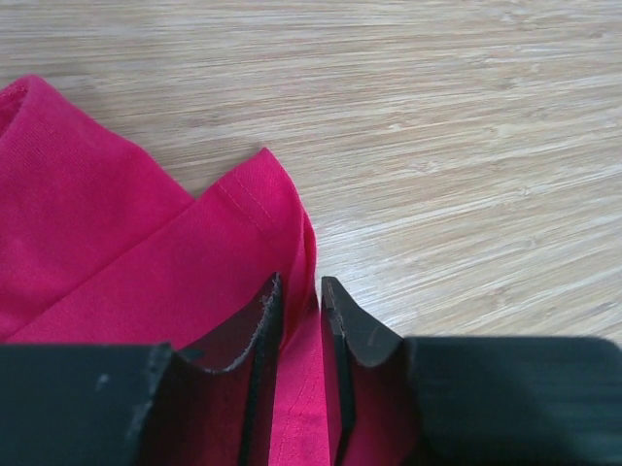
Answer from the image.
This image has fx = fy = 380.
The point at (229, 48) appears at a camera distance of 14.3 centimeters.
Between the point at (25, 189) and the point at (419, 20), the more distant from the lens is the point at (419, 20).
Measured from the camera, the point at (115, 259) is 13.4 centimeters away.
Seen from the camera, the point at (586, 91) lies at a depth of 21.2 centimeters.
